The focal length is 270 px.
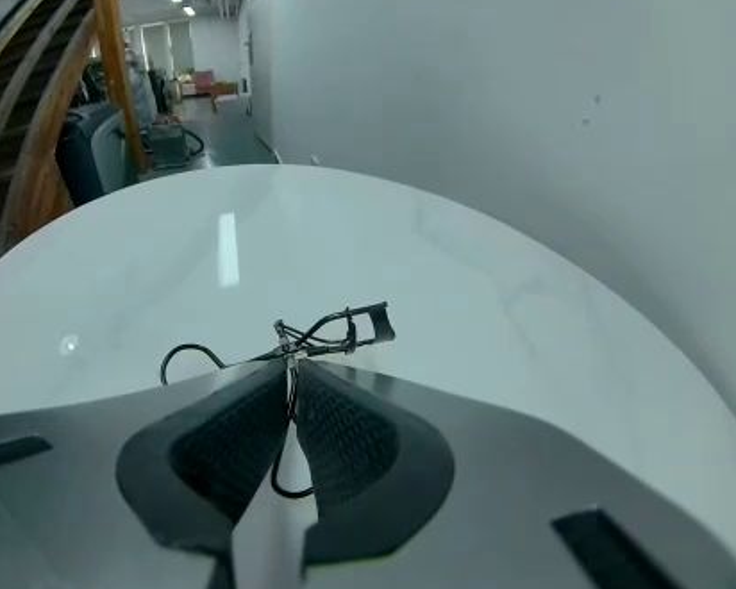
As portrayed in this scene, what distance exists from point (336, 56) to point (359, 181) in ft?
2.445

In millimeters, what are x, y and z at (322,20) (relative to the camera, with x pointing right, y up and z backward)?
(-104, 1009, -674)

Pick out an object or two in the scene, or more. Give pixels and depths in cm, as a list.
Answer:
- eyelash curler [331, 329]: 16.9 cm

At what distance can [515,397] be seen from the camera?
164 mm

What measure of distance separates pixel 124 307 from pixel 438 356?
21.4cm

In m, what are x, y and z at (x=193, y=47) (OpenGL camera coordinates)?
(-2.244, 3.377, -2.156)

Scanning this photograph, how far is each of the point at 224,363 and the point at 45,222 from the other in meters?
1.553

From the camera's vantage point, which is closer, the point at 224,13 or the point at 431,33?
the point at 431,33

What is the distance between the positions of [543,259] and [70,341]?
40.6cm

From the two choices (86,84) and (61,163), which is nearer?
(61,163)

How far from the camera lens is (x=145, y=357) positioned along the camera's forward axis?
0.420ft

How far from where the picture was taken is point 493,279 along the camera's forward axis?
232 mm

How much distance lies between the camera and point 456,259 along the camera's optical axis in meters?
0.240

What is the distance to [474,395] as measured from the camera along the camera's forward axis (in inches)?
6.34

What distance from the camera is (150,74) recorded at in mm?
1689

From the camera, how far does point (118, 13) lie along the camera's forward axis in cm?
70.5

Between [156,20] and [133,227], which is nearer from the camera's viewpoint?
[133,227]

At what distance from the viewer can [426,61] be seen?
15.58 inches
